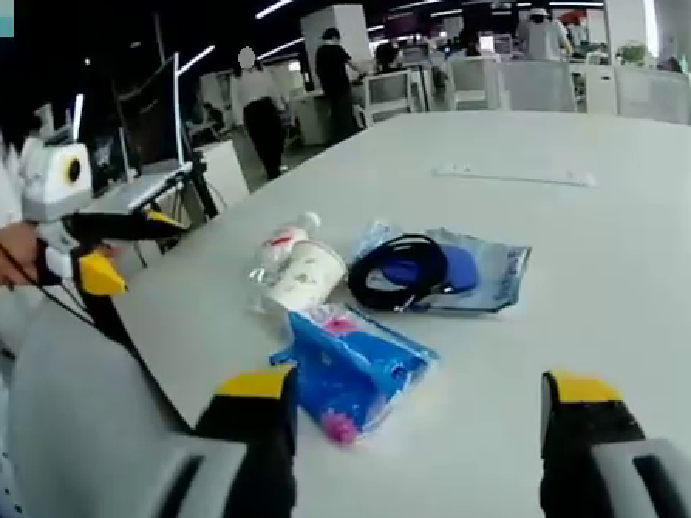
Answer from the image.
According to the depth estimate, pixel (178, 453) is 6 cm from the camera.
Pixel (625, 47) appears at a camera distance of 178 cm.
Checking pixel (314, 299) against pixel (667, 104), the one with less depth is pixel (314, 299).
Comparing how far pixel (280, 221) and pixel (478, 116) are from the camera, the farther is pixel (478, 116).
